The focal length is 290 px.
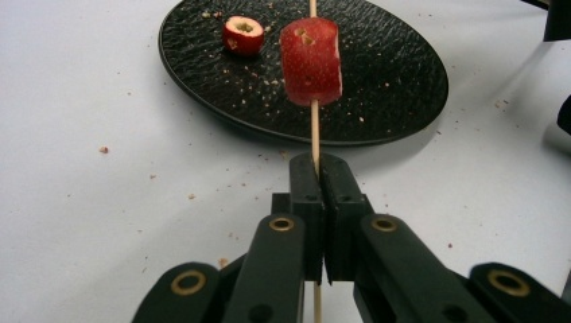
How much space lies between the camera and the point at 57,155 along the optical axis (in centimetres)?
15.1

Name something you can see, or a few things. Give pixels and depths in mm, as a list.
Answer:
- plate (384, 74): 223 mm
- red fruit chunk (310, 61): 95 mm

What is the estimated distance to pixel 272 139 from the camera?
0.587 feet

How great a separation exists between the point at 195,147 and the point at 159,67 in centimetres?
8.1

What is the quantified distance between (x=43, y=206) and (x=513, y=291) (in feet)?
0.567

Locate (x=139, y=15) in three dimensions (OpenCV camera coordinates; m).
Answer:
(-0.125, -0.125, 0.247)

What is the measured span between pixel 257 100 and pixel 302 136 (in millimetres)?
45

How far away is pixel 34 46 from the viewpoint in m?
0.202

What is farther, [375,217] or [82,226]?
[82,226]

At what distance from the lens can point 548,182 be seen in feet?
0.624

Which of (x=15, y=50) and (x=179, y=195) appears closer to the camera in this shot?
(x=179, y=195)

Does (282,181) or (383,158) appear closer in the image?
(282,181)

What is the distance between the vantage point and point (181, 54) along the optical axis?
0.187m

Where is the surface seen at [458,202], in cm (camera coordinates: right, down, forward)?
(10.0, 2.4, 16.9)

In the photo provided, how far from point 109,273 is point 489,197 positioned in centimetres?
20.5

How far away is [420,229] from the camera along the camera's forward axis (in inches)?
6.06

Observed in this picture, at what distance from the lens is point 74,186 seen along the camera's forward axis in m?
0.141

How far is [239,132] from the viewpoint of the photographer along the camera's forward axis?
17.9 centimetres
